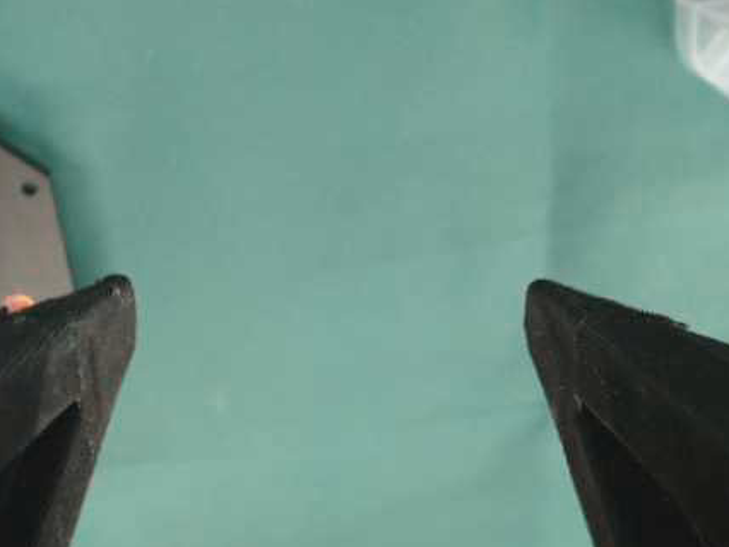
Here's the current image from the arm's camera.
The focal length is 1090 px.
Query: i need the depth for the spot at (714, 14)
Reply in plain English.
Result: The z-distance from the camera to the spot at (714, 14) is 0.373 meters.
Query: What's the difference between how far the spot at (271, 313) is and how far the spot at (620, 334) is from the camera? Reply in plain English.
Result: The difference in camera distance, the spot at (271, 313) minus the spot at (620, 334), is 0.294 meters.
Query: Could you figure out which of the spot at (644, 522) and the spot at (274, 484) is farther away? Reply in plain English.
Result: Between the spot at (274, 484) and the spot at (644, 522), the one that lies farther from the camera is the spot at (274, 484).
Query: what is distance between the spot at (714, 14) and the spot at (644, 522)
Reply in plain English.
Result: distance from the spot at (714, 14) to the spot at (644, 522) is roughly 0.280 meters
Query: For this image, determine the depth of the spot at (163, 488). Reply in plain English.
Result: In this image, the depth of the spot at (163, 488) is roughly 0.453 meters.
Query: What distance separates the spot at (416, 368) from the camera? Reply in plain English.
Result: The estimated depth of the spot at (416, 368) from the camera is 0.447 meters.
